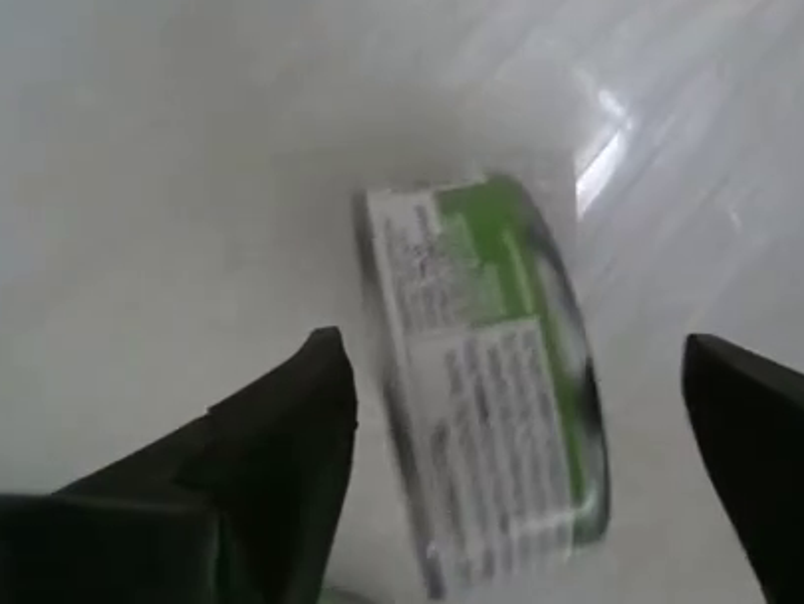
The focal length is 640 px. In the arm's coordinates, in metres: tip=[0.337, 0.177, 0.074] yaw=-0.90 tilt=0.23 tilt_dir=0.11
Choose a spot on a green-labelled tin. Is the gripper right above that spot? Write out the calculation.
Green-labelled tin: pixel (485, 360)
Where the gripper would land: (527, 358)
Gap right in the picture ≈ -0.009 m
Gap up in the picture ≈ 0.002 m
Picture right, in the arm's axes = (cos(yaw), sin(yaw)) = (cos(-0.90), sin(-0.90)) = (0.622, -0.783)
Picture up, in the arm's axes = (-sin(yaw), cos(yaw)) = (0.783, 0.622)
Move = gap right × picture right + gap up × picture up = -0.009 × (0.622, -0.783) + 0.002 × (0.783, 0.622) = (-0.004, 0.008) m
Goal = tip + move = (0.337, 0.177) + (-0.004, 0.008) = (0.333, 0.185) m
Length of the move = √((-0.004)² + 0.008²) = 0.009 m
Lined up (within 0.02 m)? 0.009 < 0.02, so yes
